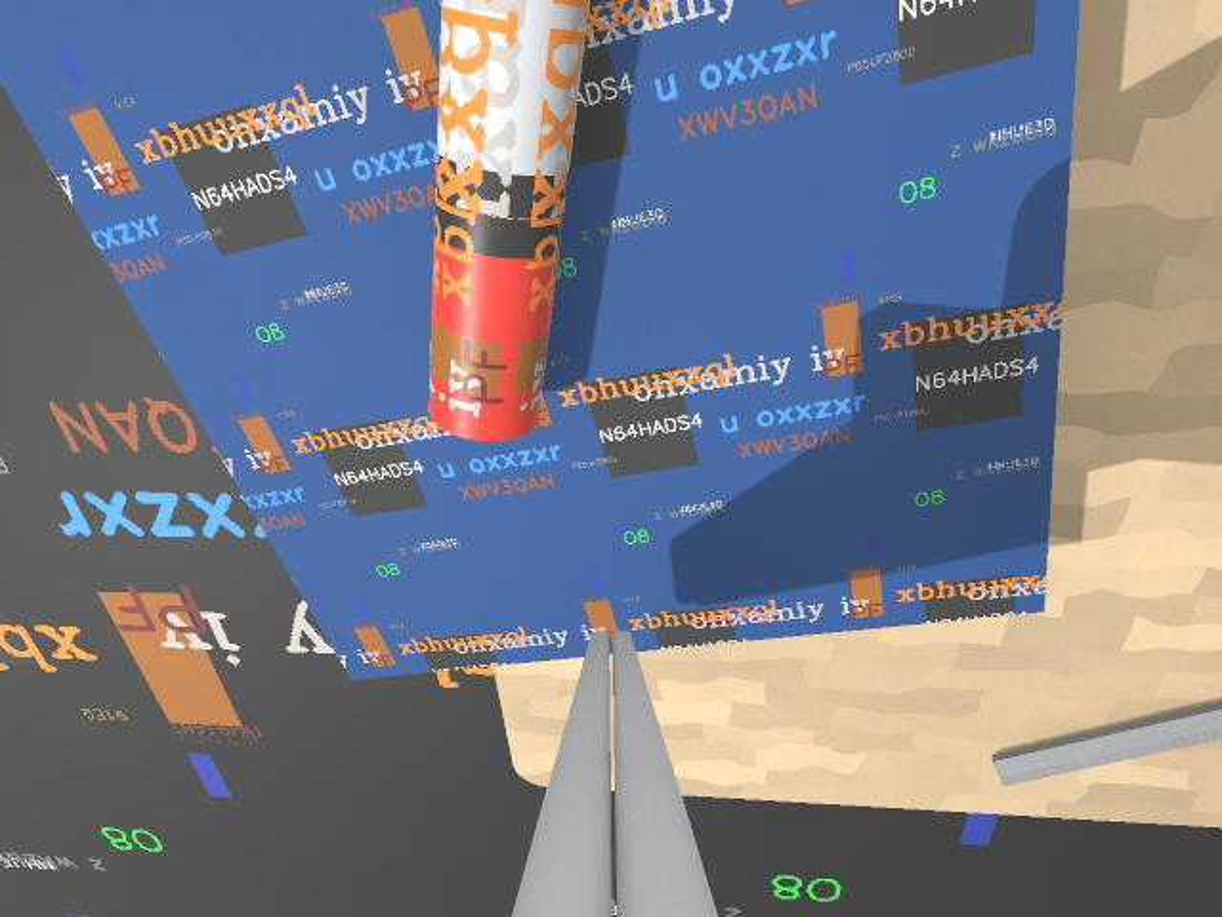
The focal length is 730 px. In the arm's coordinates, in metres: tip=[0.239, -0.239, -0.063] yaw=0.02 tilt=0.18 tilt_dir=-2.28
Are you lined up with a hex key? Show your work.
Hex key: pixel (1112, 744)
Spot straight below the gripper: (621, 594)
Gap right in the image ≈ 0.117 m
Gap up in the image ≈ -0.048 m
Image right, in the arm's axes = (cos(yaw), sin(yaw)) = (cos(0.02), sin(0.02)) = (1.000, 0.020)
Image up, in the arm's axes = (-sin(yaw), cos(yaw)) = (-0.020, 1.000)
Move = gap right · image right + gap up · image up = 0.117 · (1.000, 0.020) + (-0.048) · (-0.020, 1.000) = (0.118, -0.046) m
New position = tip + move = (0.239, -0.239) + (0.118, -0.046) = (0.357, -0.285) m
Length of the move = √(0.118² + (-0.046)²) = 0.127 m
Lined up (within 0.02 m)? 0.127 ≥ 0.02, so no
